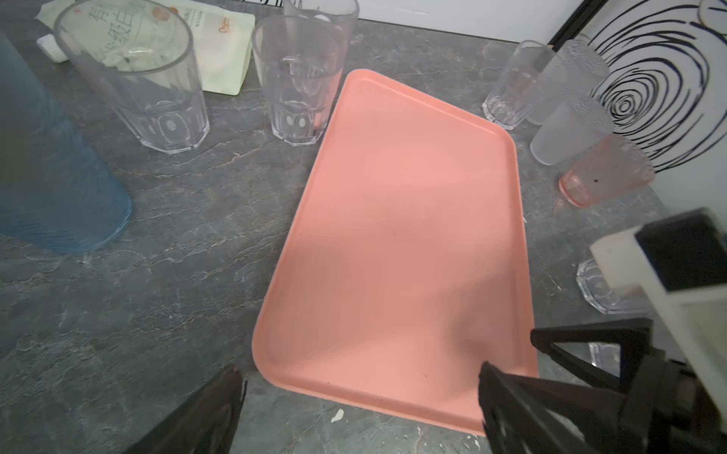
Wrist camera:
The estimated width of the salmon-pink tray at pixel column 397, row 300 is 0.279 m.
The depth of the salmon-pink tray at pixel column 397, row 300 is 0.254 m.
